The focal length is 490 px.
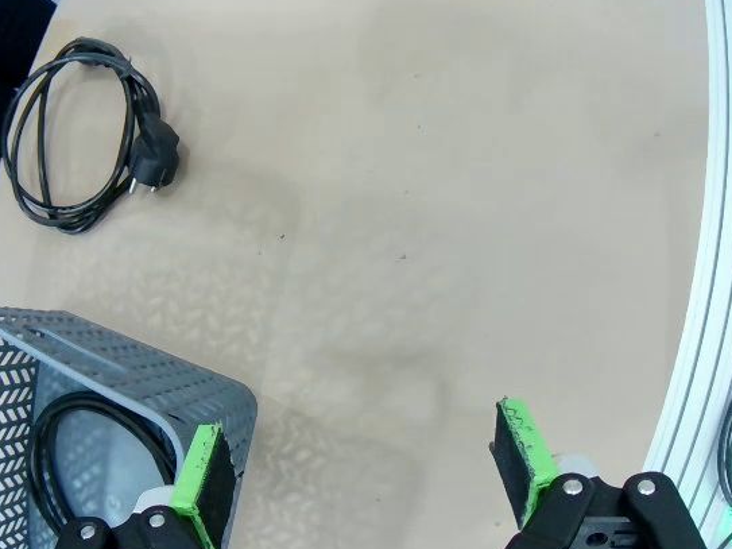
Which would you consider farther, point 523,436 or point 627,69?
point 627,69

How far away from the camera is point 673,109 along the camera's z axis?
0.302 meters

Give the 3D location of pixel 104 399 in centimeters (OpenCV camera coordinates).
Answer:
(-20.1, 9.5, 32.9)

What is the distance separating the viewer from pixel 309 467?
0.322m

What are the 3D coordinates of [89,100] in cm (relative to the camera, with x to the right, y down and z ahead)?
(-23.9, -15.3, 35.9)

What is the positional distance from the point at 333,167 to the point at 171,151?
0.116 m

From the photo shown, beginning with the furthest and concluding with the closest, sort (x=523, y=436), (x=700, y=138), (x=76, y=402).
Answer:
1. (x=76, y=402)
2. (x=700, y=138)
3. (x=523, y=436)

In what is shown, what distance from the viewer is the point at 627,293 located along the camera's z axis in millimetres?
302

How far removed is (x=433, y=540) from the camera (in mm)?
310

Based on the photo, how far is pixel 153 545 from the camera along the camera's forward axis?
8.3cm

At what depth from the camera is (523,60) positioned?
1.039ft

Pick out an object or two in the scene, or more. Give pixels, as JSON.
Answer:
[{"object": "cable", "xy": [73, 461]}]

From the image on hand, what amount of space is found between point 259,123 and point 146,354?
0.183 m

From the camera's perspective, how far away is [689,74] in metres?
0.301

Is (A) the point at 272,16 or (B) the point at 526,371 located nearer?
(B) the point at 526,371

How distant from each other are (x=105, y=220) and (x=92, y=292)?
58 millimetres

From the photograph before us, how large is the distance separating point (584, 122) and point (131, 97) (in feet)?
1.090

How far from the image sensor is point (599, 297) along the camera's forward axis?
0.997ft
